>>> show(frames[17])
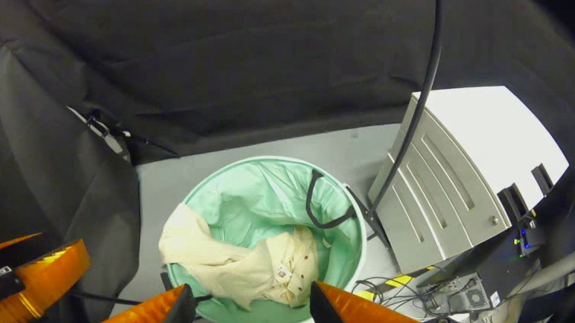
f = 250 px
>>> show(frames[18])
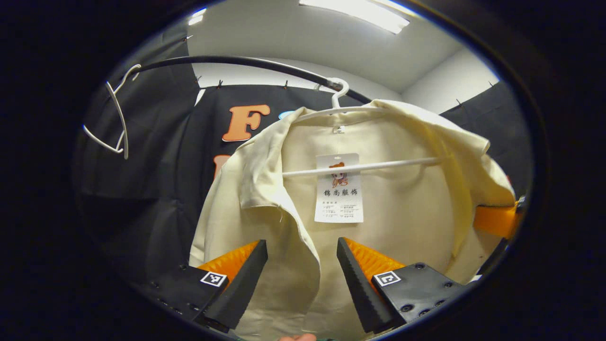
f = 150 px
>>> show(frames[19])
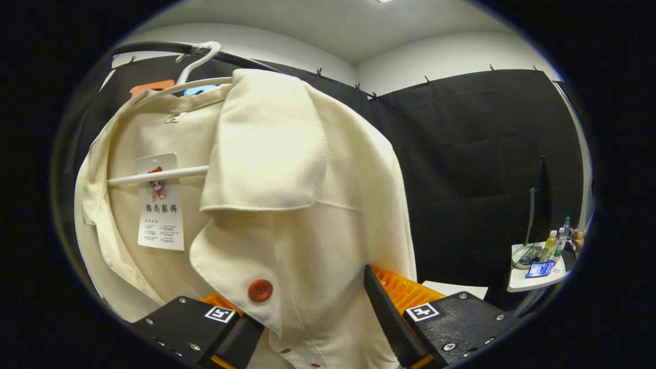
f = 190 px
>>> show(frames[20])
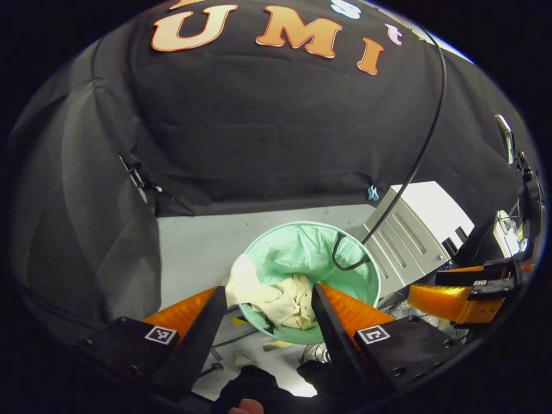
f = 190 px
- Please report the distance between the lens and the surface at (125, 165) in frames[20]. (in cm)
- Approximately 61 cm
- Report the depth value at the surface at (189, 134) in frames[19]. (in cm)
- Approximately 13 cm
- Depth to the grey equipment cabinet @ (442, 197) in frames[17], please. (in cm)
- Approximately 49 cm
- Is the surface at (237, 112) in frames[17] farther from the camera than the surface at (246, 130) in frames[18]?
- Yes
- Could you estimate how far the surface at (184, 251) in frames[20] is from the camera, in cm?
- Approximately 88 cm
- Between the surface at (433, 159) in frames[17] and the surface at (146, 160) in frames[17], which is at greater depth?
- The surface at (146, 160) in frames[17]
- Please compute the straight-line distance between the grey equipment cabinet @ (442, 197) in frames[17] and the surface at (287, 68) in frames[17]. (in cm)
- Approximately 78 cm
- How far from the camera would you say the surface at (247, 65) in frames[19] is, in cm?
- Approximately 19 cm
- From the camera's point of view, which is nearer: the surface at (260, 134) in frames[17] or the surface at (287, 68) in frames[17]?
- The surface at (287, 68) in frames[17]
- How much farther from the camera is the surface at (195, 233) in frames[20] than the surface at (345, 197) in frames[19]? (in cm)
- 83 cm
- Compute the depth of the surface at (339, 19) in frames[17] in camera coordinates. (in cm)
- Approximately 80 cm
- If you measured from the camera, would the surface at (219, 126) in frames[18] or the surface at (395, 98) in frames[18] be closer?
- The surface at (219, 126) in frames[18]
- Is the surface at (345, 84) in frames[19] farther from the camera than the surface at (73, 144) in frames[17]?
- Yes
